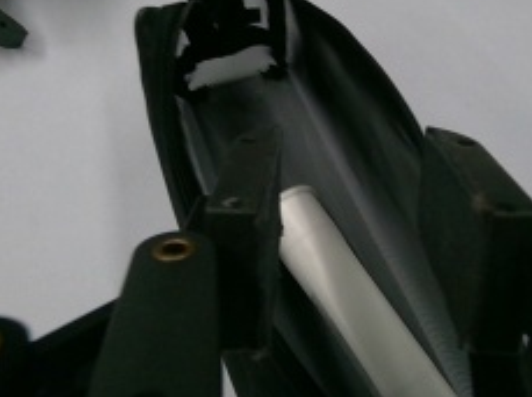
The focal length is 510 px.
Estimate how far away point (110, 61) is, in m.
0.275
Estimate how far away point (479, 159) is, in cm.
8.6
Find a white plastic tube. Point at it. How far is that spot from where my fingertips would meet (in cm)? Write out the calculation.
Where the fingertips would meet: at (341, 159), depth ≈ 11.2 cm
White plastic tube: at (324, 265), depth ≈ 18.2 cm
Forward = object depth - fingertip depth = 18.2 - 11.2 = 7.0 cm
Right of the fingertips ≈ -0.1 cm
Down from the fingertips ≈ 4.3 cm
Total distance = sqrt(forward^2 + right^2 + down^2) = sqrt(7.0^2 + (-0.1)^2 + 4.3^2) = 8.2 cm
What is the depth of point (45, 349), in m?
0.061
